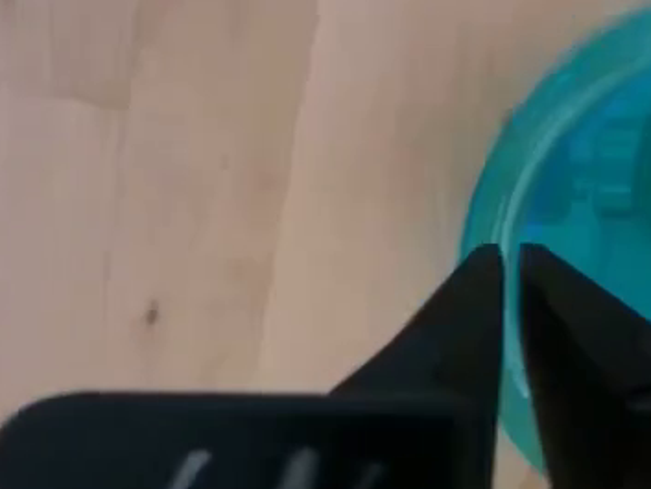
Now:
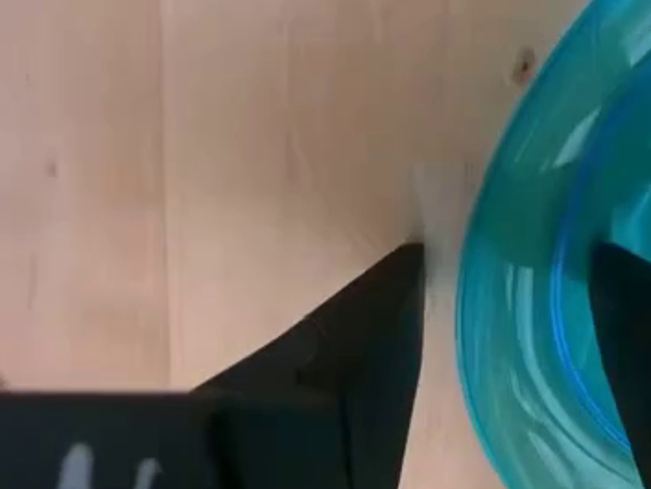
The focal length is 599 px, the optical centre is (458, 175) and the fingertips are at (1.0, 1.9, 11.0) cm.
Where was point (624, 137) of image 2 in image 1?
[556, 176]
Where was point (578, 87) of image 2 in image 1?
[523, 142]
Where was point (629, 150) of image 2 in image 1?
[559, 186]
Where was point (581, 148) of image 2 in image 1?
[529, 183]
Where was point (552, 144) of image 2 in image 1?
[510, 179]
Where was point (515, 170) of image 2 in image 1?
[488, 195]
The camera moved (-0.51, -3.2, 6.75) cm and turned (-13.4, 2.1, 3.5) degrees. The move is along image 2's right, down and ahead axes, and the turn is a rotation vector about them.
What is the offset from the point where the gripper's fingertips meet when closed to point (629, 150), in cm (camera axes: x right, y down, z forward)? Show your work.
In image 1: (559, 186)
Lens distortion: small
With the camera's turn undone = (559, 186) rotated by (13.4, -2.1, -3.5) degrees = (535, 39)
Disparity in y = 39 - 150 = -111 px
Pixels from centre = 39 - 175 = -136 px
Depth = (focal length * move down - pixels from centre * move ahead) / disparity = (599 * (-3.2) - (-136) * 6.75) / (-111) = (-1916.8 - (-918)) / (-111) = -998.8 / (-111) = 9.0 cm
Right of the camera = (x - centre x) * depth / focal length = (629 - 458) * 9.0 / 599 = 2.6 cm
Down from the camera = (y - centre y) * depth / focal length = (150 - 175) * 9.0 / 599 = -0.4 cm
From the fingertips = (right, down, depth) - fingertips = (2.6, -0.4, 9.0) - (1.0, 1.9, 11.0) = (1.6, -2.3, -2.0) cm
Is that point where the fingertips would close? no
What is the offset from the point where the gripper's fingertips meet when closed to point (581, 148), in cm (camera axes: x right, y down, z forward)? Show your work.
In image 1: (529, 183)
Lens distortion: small
With the camera's turn undone = (529, 183) rotated by (13.4, -2.1, -3.5) degrees = (504, 37)
Disparity in y = 37 - 148 = -111 px
Pixels from centre = 37 - 175 = -138 px
Depth = (focal length * move down - pixels from centre * move ahead) / disparity = (599 * (-3.2) - (-138) * 6.75) / (-111) = (-1916.8 - (-931.5)) / (-111) = -985.3 / (-111) = 8.9 cm
Right of the camera = (x - centre x) * depth / focal length = (581 - 458) * 8.9 / 599 = 1.8 cm
Down from the camera = (y - centre y) * depth / focal length = (148 - 175) * 8.9 / 599 = -0.4 cm
From the fingertips = (right, down, depth) - fingertips = (1.8, -0.4, 8.9) - (1.0, 1.9, 11.0) = (0.8, -2.3, -2.1) cm
Is that point where the fingertips would close? no
